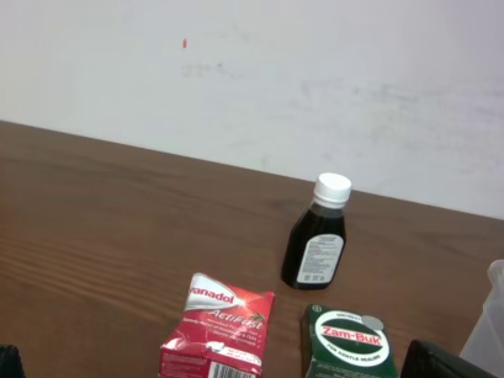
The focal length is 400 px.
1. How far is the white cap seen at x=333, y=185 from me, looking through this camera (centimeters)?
33.5 cm
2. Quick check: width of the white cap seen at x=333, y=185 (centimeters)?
2.8 cm
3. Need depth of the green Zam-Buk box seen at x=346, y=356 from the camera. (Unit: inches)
11.3 in
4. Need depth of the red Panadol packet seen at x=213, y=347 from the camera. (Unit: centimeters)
26.7 cm
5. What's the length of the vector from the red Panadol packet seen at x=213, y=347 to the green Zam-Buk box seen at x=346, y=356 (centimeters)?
9.9 cm
